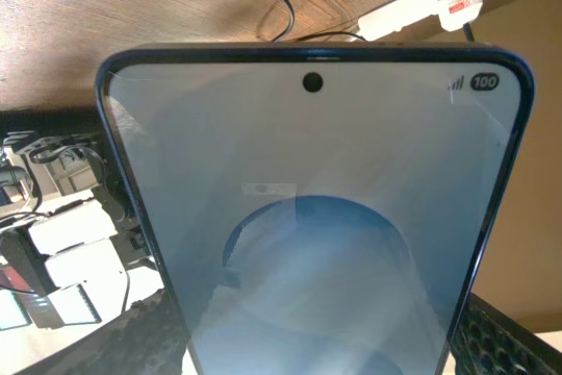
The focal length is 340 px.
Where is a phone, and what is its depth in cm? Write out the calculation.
Position in the image: (316, 155)
Opposite edges: (135, 209), (496, 209)
Apparent span = 496 - 135 = 361 px
Physical span ≈ 7.8 cm
Distance from the camera = focal length × physical span / apparent span = 340 × 7.8 / 361 = 7.3 cm
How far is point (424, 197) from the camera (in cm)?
7.1
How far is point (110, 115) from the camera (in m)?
0.064
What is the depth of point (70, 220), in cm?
47.0
